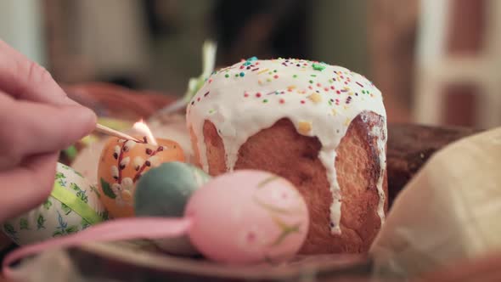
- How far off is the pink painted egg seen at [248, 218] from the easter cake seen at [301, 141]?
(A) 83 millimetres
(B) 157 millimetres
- A
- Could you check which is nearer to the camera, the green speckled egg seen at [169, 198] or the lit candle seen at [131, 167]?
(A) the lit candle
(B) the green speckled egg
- B
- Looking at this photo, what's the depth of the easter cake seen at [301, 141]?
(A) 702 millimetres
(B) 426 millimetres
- B
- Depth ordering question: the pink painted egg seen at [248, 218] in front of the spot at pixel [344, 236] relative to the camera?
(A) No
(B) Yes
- B
